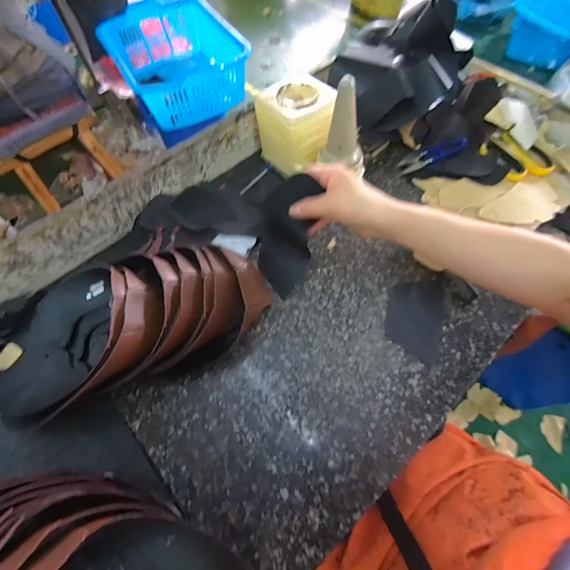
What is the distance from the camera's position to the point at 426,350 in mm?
433

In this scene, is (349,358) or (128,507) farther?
(349,358)

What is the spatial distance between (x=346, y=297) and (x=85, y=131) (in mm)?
1197

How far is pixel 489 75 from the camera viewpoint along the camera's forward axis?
0.592 metres

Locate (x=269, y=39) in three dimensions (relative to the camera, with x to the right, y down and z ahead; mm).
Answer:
(-106, -1708, 2296)

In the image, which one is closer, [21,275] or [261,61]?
[21,275]

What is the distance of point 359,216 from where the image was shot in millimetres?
373

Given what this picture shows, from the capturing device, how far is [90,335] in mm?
437

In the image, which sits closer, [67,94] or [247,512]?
[247,512]

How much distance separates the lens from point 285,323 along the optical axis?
1.497 feet

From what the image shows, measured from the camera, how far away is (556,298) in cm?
34.0

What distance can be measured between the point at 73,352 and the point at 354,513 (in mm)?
387

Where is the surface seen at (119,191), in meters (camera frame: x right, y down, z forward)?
(-0.254, -0.143, 0.505)

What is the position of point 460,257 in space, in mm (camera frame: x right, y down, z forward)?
(194, -31, 366)

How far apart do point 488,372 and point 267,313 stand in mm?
1017

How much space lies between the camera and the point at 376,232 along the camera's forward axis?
1.249 ft

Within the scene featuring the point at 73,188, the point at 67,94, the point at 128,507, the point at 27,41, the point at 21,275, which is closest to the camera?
the point at 128,507

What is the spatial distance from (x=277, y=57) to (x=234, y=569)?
2.558 meters

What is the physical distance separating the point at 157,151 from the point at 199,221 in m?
1.444

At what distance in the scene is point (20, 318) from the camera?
45.2 centimetres

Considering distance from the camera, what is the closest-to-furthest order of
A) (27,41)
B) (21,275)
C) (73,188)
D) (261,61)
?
(21,275) → (27,41) → (73,188) → (261,61)

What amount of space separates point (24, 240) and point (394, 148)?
0.610m

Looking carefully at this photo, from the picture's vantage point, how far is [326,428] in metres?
0.393
